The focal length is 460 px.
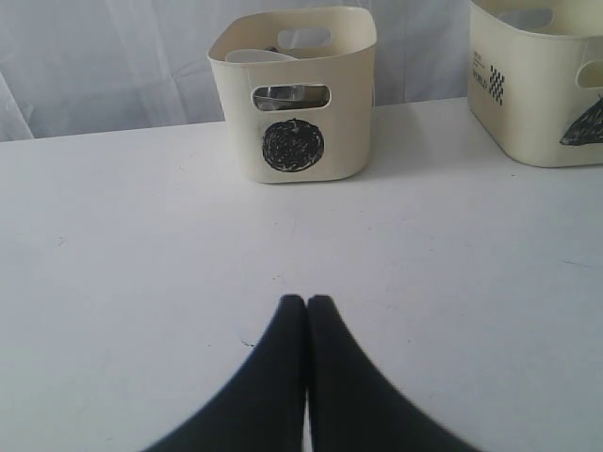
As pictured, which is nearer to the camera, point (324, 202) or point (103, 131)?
point (324, 202)

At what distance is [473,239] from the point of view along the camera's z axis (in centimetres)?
41.5

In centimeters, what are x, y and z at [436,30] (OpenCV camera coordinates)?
(21.1, -26.9, 72.1)

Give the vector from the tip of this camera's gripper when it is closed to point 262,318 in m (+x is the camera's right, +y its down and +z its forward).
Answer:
(-0.030, 0.055, 0.235)

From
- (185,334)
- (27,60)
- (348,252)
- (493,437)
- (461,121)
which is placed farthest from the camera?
(27,60)

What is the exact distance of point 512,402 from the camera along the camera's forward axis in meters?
0.28

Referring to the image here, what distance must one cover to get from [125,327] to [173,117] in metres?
0.49

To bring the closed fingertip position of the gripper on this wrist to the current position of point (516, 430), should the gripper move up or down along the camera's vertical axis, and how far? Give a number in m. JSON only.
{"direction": "down", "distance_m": 0.095}

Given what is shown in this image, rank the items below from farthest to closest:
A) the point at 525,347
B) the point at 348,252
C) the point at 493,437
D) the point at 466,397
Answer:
the point at 348,252 > the point at 525,347 > the point at 466,397 > the point at 493,437

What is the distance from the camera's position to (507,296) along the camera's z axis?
35.3cm

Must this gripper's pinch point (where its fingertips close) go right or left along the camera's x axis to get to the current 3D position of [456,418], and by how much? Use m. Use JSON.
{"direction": "right", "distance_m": 0.089}

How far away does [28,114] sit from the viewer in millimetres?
781

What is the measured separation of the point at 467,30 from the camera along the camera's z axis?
0.72m

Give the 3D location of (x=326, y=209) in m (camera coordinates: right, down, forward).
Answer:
(0.028, 0.005, 0.480)

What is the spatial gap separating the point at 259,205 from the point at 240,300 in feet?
0.48

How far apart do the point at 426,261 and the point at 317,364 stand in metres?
0.33

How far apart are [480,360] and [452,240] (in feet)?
0.43

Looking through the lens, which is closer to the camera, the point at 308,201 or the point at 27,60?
the point at 308,201

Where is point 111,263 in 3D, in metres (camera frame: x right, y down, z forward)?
(-0.176, 0.054, 0.436)

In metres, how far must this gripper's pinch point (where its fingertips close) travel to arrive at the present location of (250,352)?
0.22

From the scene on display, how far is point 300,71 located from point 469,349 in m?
0.28

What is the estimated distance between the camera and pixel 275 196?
514mm

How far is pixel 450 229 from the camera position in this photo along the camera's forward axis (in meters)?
0.43

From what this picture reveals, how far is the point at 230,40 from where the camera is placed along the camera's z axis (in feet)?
1.86

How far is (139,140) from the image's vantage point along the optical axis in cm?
68.5

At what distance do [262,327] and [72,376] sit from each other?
13.5 centimetres

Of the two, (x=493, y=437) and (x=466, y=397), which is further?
(x=466, y=397)
